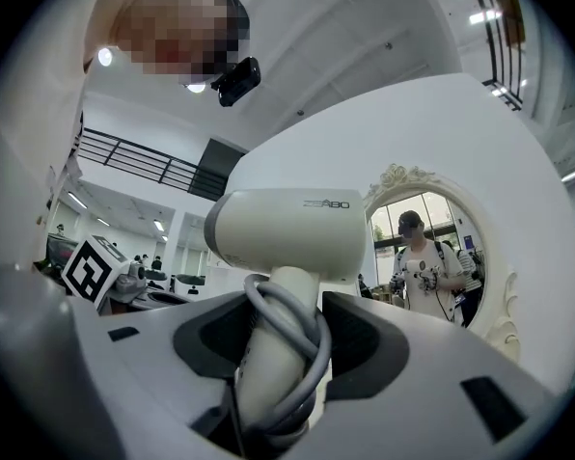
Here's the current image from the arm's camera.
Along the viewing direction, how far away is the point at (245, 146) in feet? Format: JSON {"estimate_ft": 13.2}
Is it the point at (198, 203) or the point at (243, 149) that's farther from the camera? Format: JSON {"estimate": "point at (243, 149)"}
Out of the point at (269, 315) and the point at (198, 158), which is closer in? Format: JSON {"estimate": "point at (269, 315)"}
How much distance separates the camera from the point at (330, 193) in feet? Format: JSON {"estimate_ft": 0.3}
